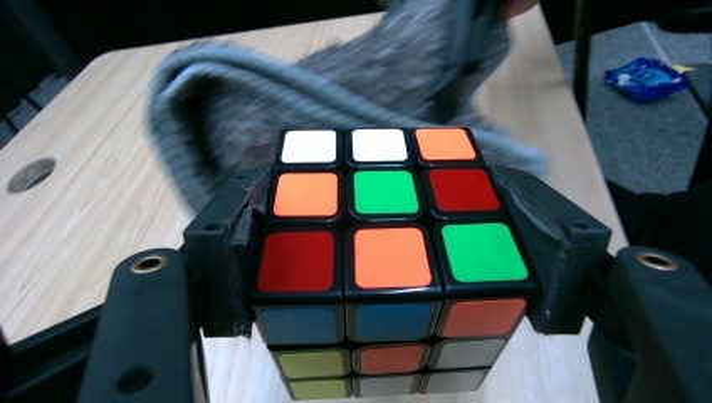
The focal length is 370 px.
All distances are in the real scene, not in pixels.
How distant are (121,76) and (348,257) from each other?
21.05 inches

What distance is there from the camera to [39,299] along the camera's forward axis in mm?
267

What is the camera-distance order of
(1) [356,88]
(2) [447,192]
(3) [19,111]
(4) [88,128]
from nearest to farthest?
1. (2) [447,192]
2. (1) [356,88]
3. (4) [88,128]
4. (3) [19,111]

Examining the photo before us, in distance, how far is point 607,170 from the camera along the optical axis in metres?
1.046

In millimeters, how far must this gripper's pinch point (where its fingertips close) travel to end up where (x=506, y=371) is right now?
124

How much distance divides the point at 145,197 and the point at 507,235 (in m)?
0.320

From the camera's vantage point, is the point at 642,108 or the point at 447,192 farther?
the point at 642,108

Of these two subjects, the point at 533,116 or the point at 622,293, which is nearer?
the point at 622,293

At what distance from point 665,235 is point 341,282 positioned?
0.979ft

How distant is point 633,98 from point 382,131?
141.8 centimetres

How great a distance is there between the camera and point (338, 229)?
0.281 feet

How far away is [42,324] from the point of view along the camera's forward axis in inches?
9.93

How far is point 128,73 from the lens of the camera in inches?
18.86

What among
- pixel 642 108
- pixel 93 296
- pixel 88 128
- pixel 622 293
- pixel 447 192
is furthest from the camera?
pixel 642 108

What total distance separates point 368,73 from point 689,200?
0.298 metres

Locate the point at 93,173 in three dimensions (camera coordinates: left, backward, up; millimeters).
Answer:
(258, -354, 27)

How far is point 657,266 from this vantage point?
0.210ft

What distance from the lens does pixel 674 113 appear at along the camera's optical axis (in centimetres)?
112.6

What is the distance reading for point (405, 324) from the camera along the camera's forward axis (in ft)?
0.266

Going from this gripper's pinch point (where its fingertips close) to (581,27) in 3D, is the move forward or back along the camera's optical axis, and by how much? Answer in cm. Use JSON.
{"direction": "forward", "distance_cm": 13.3}

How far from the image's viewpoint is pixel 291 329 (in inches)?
3.19

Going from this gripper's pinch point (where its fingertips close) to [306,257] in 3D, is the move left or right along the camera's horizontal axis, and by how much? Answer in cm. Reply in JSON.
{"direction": "left", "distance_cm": 2.1}

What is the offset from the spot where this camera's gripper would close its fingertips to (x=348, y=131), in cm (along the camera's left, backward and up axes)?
(1.2, -1.4, 2.6)

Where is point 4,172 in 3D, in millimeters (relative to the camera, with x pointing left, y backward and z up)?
(378, -389, 32)

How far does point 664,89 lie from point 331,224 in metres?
1.496

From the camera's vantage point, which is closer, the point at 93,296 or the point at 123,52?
the point at 93,296

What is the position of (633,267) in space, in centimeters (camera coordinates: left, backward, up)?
(-4.8, -6.3, -1.1)
